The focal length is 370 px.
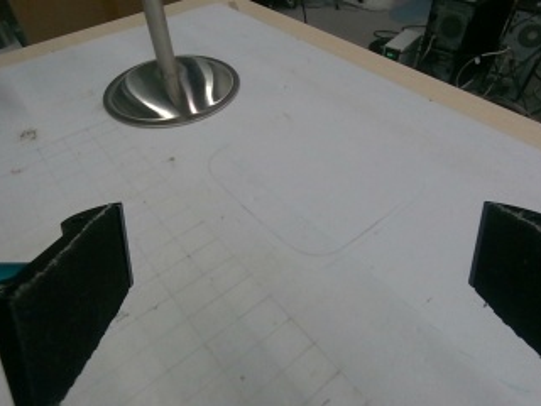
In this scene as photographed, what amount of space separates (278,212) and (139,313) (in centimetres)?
11.6

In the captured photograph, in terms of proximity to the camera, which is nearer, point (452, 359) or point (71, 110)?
point (452, 359)

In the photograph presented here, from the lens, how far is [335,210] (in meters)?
0.271

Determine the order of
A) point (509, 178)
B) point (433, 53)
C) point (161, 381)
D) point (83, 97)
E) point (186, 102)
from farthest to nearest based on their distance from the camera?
point (433, 53) → point (83, 97) → point (186, 102) → point (509, 178) → point (161, 381)

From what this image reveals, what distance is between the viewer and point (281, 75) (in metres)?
0.413

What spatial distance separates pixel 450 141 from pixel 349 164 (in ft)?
0.314

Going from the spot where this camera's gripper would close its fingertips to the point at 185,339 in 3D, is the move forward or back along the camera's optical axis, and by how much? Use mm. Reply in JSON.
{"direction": "forward", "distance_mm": 95}

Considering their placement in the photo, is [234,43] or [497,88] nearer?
[234,43]

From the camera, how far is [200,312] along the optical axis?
0.219m

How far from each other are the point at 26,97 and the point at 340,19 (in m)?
2.121

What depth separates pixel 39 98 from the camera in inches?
15.56

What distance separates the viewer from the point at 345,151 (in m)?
0.318

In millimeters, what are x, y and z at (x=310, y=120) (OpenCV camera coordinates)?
(38, -78, 351)

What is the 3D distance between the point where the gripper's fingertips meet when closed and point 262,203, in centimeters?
16.6

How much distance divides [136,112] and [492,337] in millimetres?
342

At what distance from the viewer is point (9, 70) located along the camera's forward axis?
1.464 ft

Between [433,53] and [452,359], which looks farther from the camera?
[433,53]

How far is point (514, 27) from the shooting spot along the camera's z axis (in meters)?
1.343

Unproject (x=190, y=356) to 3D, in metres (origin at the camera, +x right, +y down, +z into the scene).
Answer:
(-0.044, 0.085, 0.201)

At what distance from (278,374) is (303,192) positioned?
5.37 inches

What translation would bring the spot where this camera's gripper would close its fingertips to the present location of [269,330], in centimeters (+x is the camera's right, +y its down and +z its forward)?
(-0.6, 6.7, 9.8)

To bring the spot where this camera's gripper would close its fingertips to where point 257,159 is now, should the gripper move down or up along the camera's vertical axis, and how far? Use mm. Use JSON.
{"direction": "up", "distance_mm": 43}

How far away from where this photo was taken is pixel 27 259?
0.815 ft

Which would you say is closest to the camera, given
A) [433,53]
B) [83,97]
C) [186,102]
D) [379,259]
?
[379,259]

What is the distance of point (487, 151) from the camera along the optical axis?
12.29 inches

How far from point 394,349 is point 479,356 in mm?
44

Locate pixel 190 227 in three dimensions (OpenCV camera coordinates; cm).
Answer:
(-5.8, 1.8, 26.4)
